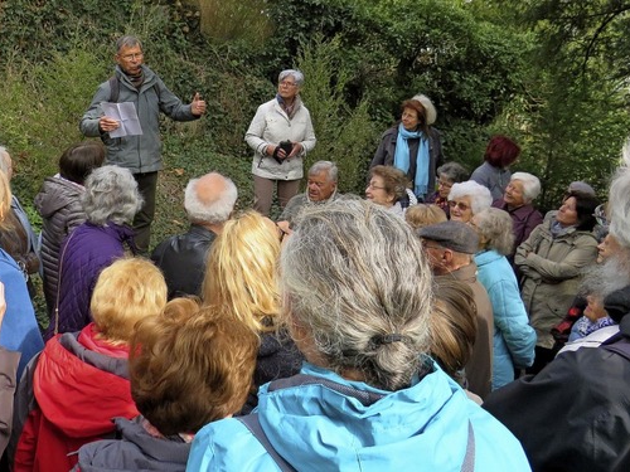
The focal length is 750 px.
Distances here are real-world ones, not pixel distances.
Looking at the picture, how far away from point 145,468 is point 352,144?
9801 mm

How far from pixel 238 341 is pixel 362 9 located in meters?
13.2

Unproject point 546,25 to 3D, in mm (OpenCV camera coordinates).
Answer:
(3063, -2791, 10077)

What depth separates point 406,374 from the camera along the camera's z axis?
1.57 metres

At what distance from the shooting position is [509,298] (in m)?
4.22

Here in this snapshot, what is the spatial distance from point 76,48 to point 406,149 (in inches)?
225

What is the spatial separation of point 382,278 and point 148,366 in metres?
0.90

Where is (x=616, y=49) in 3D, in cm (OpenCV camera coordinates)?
(385, -238, 974)

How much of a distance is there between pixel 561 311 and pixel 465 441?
13.1ft

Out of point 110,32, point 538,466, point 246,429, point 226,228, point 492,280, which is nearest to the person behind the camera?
point 246,429

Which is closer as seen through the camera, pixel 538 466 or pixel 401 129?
pixel 538 466

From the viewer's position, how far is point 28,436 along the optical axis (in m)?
2.78

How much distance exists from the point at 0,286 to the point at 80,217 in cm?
226

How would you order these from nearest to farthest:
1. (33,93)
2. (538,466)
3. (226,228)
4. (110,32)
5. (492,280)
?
(538,466)
(226,228)
(492,280)
(33,93)
(110,32)

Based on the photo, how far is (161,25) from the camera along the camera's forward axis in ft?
43.5

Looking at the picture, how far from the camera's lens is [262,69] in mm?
13839

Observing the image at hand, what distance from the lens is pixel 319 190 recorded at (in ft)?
21.0

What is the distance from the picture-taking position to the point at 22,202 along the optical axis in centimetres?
903

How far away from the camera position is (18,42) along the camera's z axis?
39.1 feet

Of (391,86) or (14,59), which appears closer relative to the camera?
(14,59)

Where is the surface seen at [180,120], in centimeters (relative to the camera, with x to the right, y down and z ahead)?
(-137, -118, 761)

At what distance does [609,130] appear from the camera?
10500mm

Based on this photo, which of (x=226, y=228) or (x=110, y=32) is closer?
(x=226, y=228)
